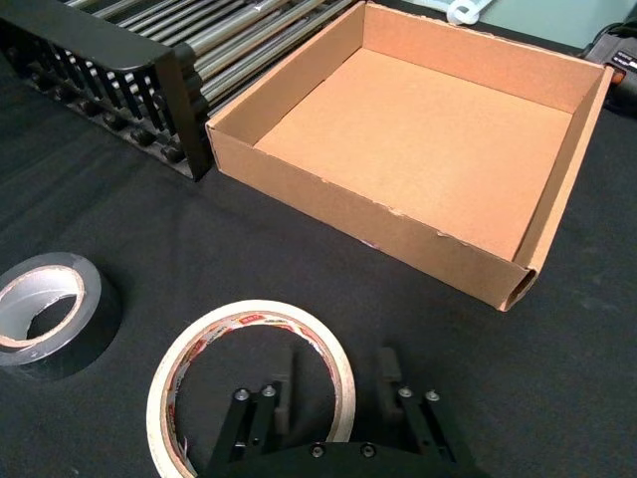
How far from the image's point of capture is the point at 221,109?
253 millimetres

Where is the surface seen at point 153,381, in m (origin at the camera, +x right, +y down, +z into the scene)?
(-0.076, 0.062, 0.176)

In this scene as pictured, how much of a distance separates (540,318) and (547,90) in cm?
19.3

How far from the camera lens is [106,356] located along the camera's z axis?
7.66 inches

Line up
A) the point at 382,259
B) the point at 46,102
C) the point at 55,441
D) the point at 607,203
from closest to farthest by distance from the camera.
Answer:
the point at 55,441 < the point at 382,259 < the point at 607,203 < the point at 46,102

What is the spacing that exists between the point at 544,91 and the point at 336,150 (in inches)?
6.73

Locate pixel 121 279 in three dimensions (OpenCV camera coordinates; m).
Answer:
(-0.113, 0.020, 0.221)

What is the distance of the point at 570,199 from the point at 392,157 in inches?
4.61

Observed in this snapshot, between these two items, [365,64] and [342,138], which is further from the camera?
[365,64]

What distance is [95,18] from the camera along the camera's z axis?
0.724 feet

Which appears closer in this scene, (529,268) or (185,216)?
(529,268)

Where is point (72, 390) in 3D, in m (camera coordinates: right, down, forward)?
(-0.118, 0.069, 0.185)

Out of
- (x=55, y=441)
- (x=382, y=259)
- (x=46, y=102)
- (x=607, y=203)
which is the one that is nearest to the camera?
(x=55, y=441)

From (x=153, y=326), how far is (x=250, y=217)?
0.084 m

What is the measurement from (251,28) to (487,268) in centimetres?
20.5

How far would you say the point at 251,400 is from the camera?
15.4 centimetres

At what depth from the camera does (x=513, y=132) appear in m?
0.287

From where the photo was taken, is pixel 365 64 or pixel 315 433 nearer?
pixel 315 433

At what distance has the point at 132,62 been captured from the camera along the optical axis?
0.191 m

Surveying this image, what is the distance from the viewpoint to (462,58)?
31.8 cm

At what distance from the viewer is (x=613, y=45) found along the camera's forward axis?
0.280 meters

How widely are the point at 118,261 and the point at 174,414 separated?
99mm

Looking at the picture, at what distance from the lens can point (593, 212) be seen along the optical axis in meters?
0.242
